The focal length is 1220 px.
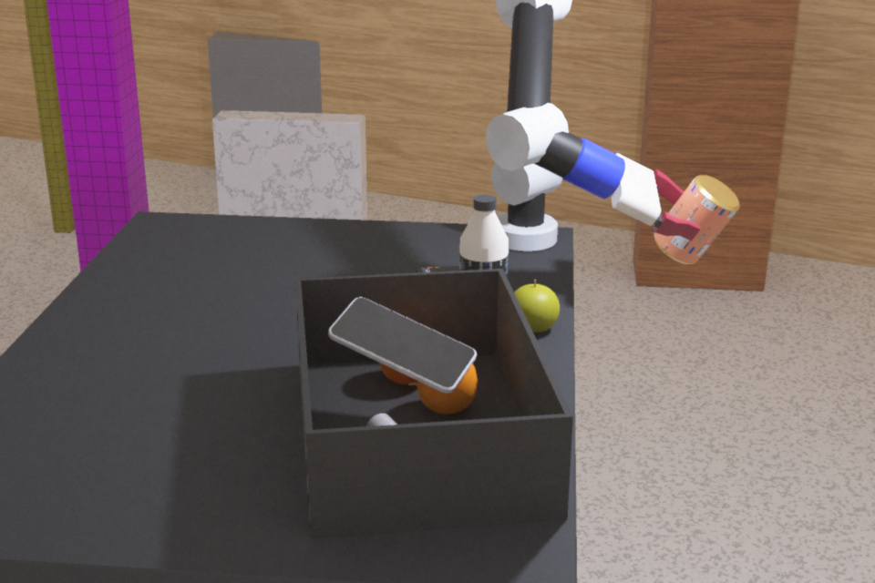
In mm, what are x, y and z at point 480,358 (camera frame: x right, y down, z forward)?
(56, 86, 1562)

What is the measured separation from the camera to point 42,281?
3861mm

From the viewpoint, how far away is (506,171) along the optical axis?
1877 millimetres

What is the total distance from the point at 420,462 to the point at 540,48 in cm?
74.3

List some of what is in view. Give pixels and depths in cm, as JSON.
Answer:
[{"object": "can", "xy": [702, 211], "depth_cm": 167.1}]

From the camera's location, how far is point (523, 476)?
1.208 metres

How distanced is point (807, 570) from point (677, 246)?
109.7 centimetres

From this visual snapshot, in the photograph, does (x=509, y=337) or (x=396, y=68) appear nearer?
(x=509, y=337)

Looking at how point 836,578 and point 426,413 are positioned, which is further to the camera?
point 836,578

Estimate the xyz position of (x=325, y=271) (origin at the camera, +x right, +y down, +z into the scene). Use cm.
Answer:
(-16.9, -3.1, 183.5)

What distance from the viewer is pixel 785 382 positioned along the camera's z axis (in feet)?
10.657

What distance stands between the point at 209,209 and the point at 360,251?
268.6cm

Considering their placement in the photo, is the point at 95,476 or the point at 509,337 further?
the point at 509,337

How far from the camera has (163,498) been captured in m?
1.269

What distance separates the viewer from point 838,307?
3.693 meters

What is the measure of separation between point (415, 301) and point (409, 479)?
1.238ft

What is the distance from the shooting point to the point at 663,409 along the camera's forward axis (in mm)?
3109

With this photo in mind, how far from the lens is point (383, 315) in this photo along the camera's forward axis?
1419 millimetres
